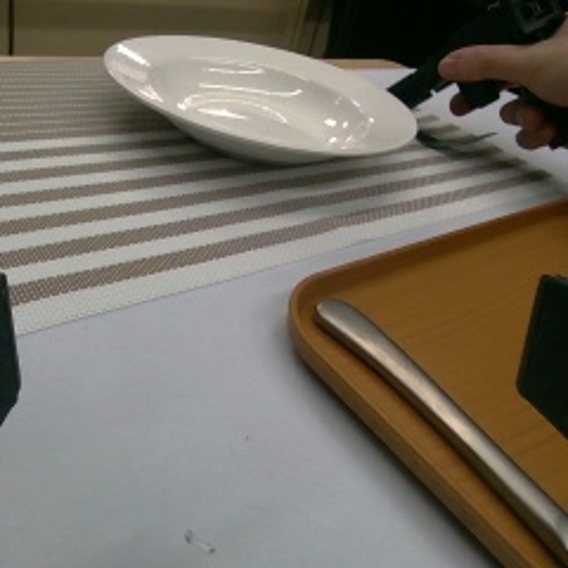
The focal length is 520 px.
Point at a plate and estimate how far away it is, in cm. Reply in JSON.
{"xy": [270, 105], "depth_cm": 40.3}
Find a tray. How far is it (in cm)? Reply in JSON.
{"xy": [443, 289], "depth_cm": 24.6}
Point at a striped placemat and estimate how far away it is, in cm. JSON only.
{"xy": [65, 195], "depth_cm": 25.6}
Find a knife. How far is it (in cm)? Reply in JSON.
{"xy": [344, 320], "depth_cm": 20.2}
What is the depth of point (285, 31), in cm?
192.1
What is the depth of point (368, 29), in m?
1.492
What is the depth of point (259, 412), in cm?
17.2
